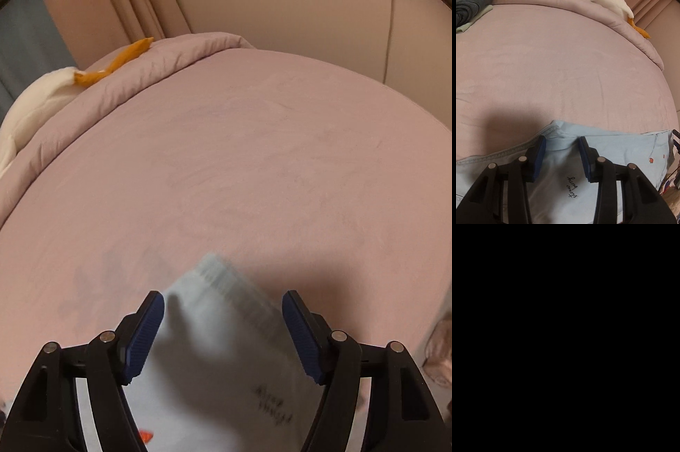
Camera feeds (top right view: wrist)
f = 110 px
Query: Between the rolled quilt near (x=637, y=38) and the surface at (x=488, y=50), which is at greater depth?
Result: Between the rolled quilt near (x=637, y=38) and the surface at (x=488, y=50), the greater distance from the camera belongs to the rolled quilt near (x=637, y=38).
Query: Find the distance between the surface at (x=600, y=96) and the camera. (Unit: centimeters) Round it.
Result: The surface at (x=600, y=96) appears at a camera distance of 17cm.
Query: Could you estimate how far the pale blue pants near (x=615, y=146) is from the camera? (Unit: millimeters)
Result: The pale blue pants near (x=615, y=146) sits 143mm from the camera.
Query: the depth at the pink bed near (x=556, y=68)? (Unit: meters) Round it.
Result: From the viewpoint of this photo, the pink bed near (x=556, y=68) is 0.15m away.
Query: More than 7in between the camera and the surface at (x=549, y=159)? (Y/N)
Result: N
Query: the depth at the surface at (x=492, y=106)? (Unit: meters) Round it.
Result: The camera is separated from the surface at (x=492, y=106) by 0.10m.
